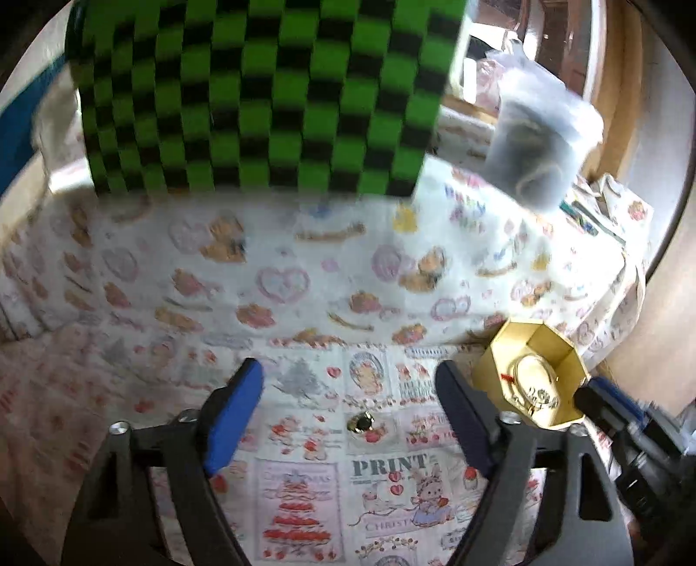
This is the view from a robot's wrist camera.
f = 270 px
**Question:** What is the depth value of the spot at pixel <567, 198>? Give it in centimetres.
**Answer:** 24.2 centimetres

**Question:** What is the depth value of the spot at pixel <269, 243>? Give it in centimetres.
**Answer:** 15.5 centimetres

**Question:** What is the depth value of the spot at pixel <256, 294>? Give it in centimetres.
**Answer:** 18.3 centimetres

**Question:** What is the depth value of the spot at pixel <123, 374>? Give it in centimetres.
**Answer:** 15.8 centimetres

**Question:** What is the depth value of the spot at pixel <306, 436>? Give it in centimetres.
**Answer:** 16.4 centimetres

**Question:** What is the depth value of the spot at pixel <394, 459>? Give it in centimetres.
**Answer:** 15.9 centimetres

